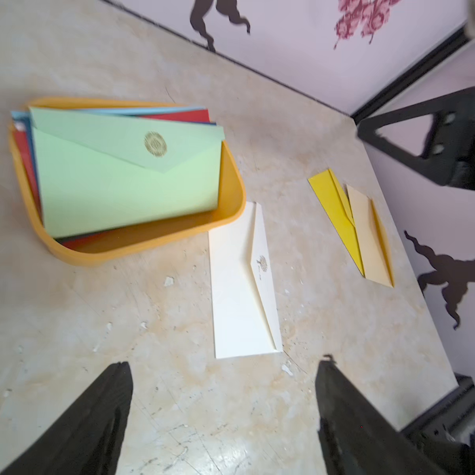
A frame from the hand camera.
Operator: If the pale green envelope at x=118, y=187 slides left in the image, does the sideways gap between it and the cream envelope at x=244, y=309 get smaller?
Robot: No.
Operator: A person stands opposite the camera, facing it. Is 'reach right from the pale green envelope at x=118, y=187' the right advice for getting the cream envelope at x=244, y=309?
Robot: No.
